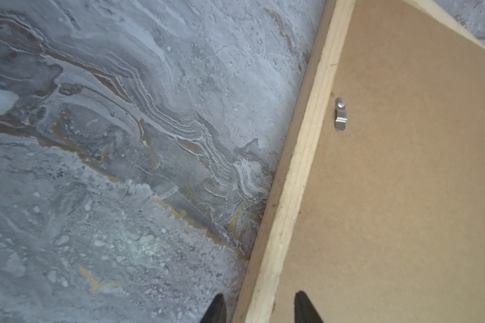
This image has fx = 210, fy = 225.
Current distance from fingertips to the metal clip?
My estimate: 134 millimetres.
